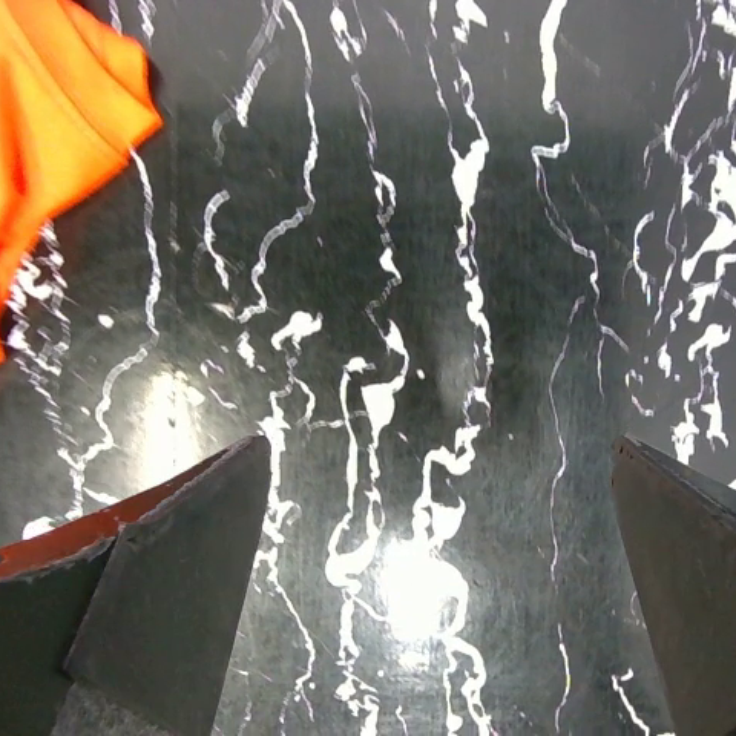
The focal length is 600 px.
Question: Report the distance the orange cloth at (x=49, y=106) lies ahead of the fingertips along the gripper's heading. Report lengths in centimeters. A rough figure will do. Digits only.
Answer: 15

Question: How far left or right should I steer the arm to line up with the orange cloth (centimeters)? A rough figure will do. Digits only. Positive means right.
Answer: -15

